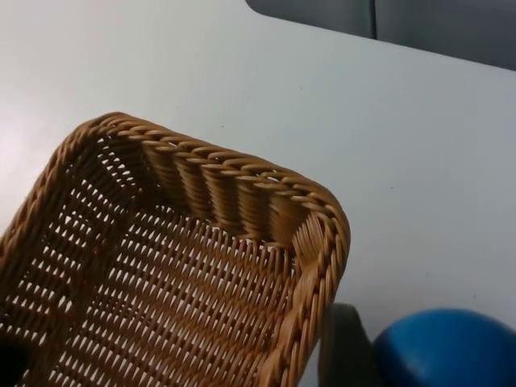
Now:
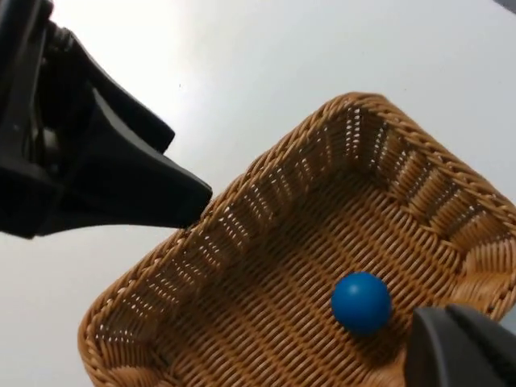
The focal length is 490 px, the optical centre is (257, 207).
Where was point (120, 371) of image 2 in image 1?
out of view
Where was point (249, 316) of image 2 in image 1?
out of view
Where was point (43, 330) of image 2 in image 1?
out of view
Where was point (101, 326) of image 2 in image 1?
out of view
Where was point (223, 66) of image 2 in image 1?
hidden
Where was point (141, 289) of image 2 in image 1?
out of view
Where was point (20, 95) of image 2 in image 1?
out of view
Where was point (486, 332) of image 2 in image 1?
on the gripper
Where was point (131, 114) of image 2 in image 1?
out of view
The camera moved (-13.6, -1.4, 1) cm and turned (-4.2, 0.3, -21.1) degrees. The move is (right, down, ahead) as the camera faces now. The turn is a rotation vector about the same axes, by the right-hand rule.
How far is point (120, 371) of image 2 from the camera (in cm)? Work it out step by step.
Same point in image 1: out of view, so can't triangulate
Depth by eye ≈ 35.1 cm
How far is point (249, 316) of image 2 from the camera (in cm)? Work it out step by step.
Same point in image 1: out of view, so can't triangulate
Depth by eye ≈ 39.6 cm
